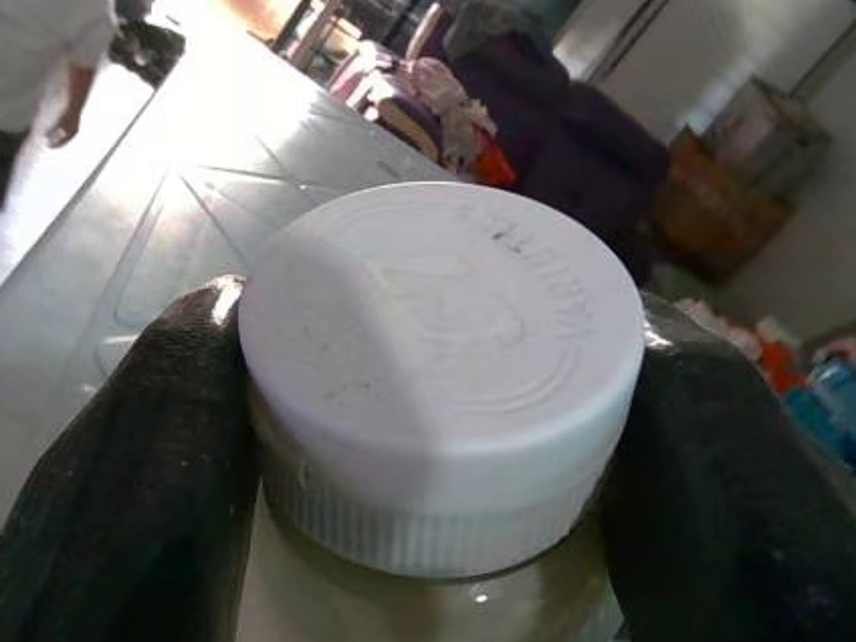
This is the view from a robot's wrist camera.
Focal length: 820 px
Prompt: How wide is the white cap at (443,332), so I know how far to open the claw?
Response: roughly 1.2 in

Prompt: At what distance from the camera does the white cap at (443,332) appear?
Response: roughly 2.7 in

